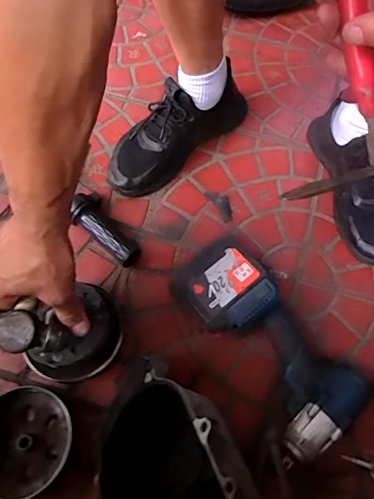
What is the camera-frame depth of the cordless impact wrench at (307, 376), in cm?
55.7
